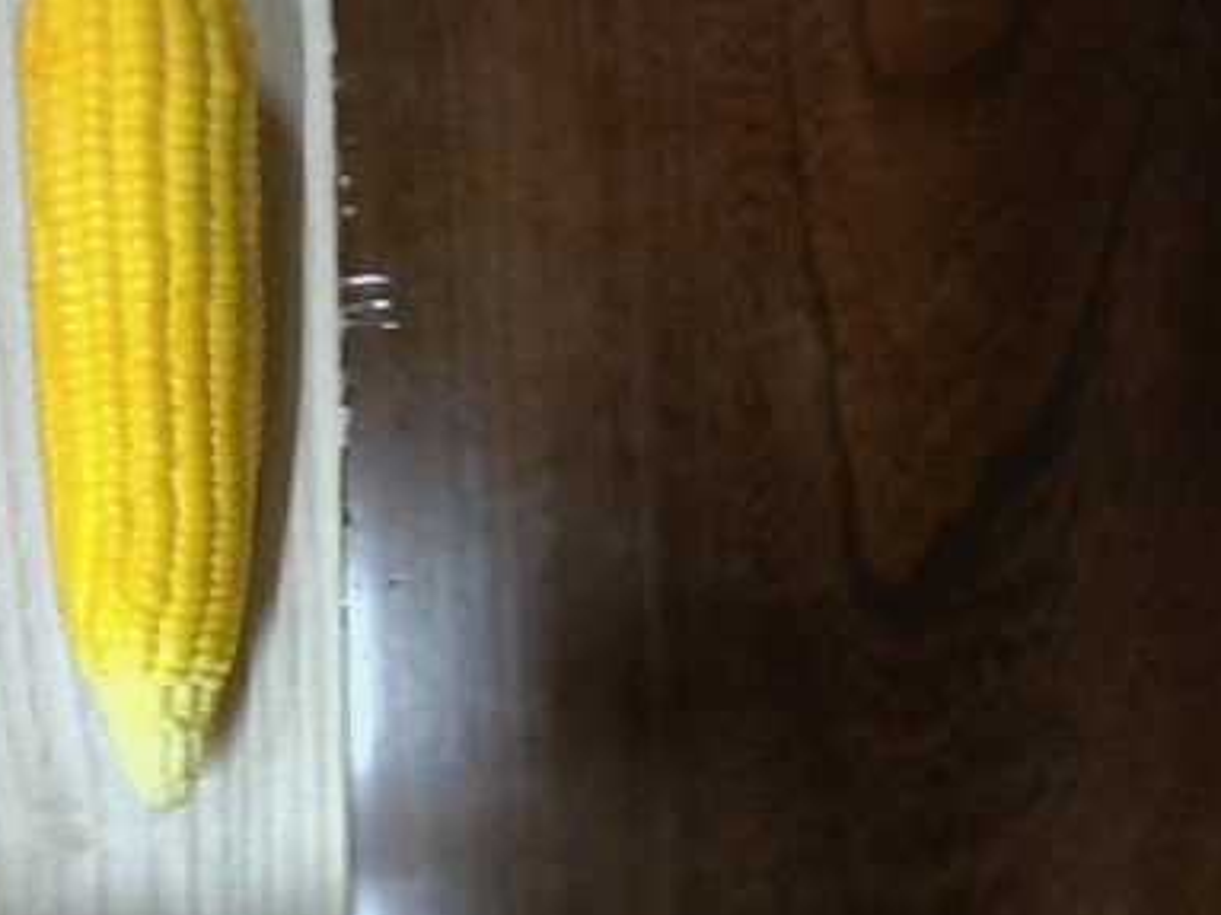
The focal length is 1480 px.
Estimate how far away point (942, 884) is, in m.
0.278
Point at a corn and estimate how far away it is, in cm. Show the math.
Location: (132, 39)
Edges: (32, 352), (258, 348)
Size in the image = sqrt((258 - 32)^2 + (352 - 348)^2) = 226 px
Actual size: about 4.6 cm
Distance from the camera = focal length * actual size / size in the image = 1480 * 4.6 / 226 = 30.1 cm
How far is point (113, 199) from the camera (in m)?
0.300
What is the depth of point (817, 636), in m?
0.271
